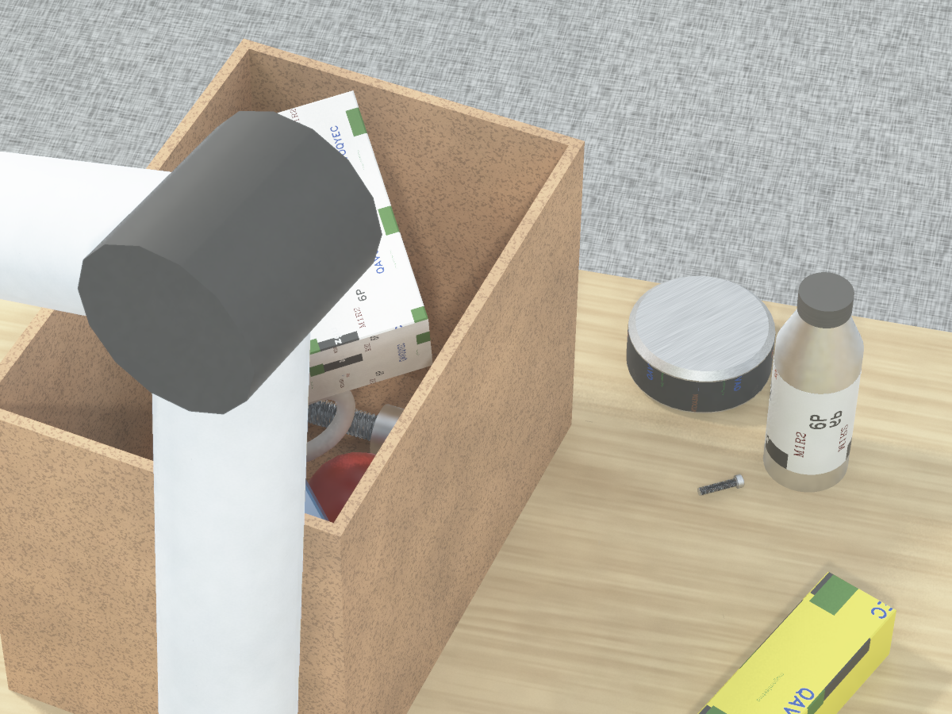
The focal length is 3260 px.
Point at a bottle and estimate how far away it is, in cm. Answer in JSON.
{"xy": [814, 387], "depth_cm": 177.6}
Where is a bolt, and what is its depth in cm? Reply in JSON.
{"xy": [722, 485], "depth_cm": 183.3}
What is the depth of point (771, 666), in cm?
170.2
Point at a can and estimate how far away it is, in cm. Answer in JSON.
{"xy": [700, 344], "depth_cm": 186.8}
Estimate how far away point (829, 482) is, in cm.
183.6
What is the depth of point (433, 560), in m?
1.69
